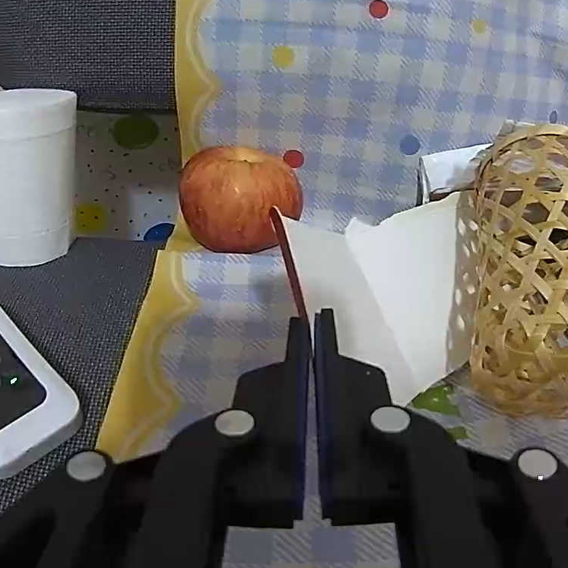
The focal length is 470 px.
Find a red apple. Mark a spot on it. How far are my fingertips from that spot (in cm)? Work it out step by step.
Where the fingertips would meet: at (306, 340), depth ≈ 13.1 cm
Red apple: at (230, 190), depth ≈ 28.1 cm
Ahead = object depth - fingertip depth = 28.1 - 13.1 = 15.0 cm
Right of the fingertips ≈ -4.6 cm
Down from the fingertips ≈ -5.2 cm
Straight-line distance = √(ahead² + right² + down²) = √(15.0² + (-4.6)² + (-5.2)²) = 16.5 cm
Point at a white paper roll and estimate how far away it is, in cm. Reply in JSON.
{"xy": [23, 131], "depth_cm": 23.3}
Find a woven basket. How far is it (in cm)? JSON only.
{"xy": [547, 351], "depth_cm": 15.3}
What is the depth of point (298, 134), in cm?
32.8
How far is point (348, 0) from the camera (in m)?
0.278
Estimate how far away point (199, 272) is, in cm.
28.1
